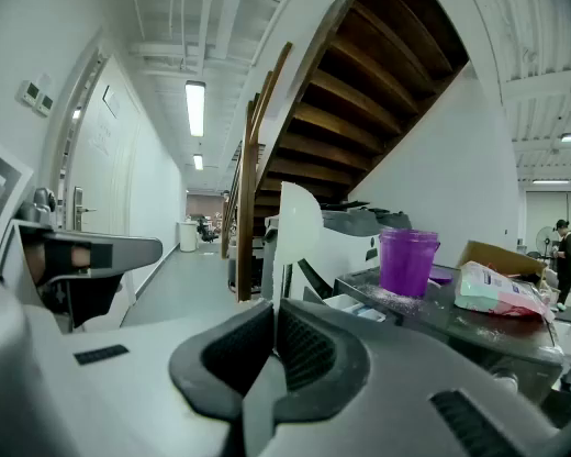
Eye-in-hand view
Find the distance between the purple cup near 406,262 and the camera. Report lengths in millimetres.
I'd estimate 366 mm.
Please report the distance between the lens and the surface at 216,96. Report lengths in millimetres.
Depth: 1702 mm.
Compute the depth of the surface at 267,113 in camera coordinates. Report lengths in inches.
57.6 in.
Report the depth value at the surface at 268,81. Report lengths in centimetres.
Maybe 115.2 cm.
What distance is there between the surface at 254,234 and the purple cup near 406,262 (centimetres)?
roughly 178.3 cm
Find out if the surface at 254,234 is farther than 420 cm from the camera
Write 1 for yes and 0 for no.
0
